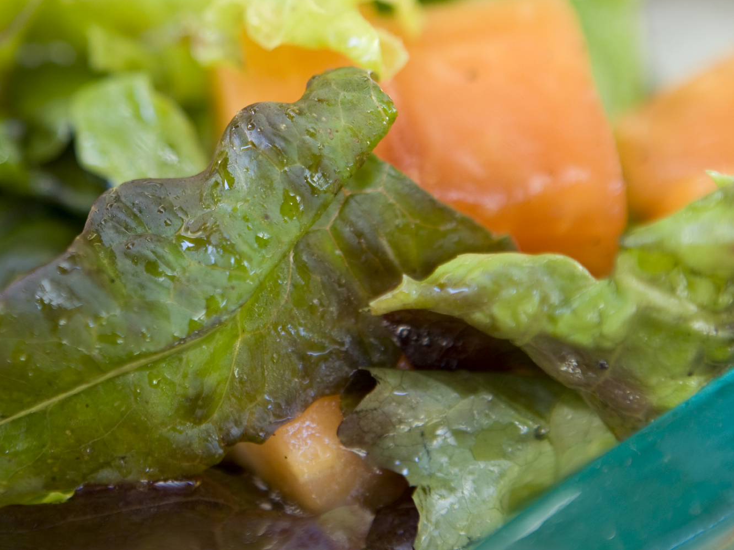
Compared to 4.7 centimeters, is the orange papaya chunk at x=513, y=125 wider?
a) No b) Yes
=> a
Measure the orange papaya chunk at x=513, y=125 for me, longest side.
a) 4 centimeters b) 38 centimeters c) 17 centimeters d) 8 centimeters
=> a
